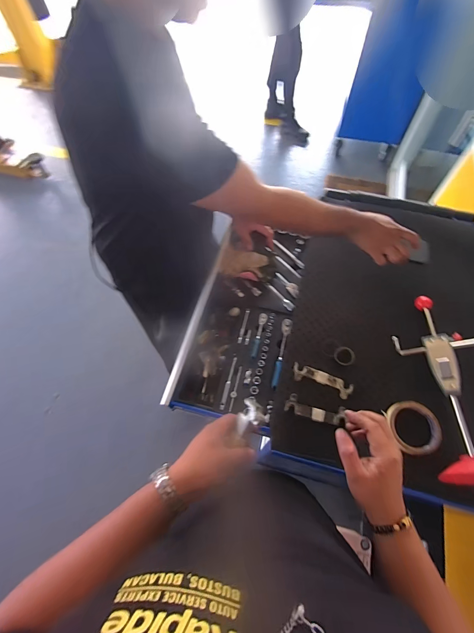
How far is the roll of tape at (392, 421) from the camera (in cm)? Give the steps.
Edge pixels: (403, 401), (428, 454)
True span ≈ 11.0 cm
Span in pixels = √((428 - 403)² + (454 - 401)²) = 59 px
Focal length ≈ 300 px
Depth = focal length × true span / span in pixels = 300 × 11.0 / 59 = 55.9 cm
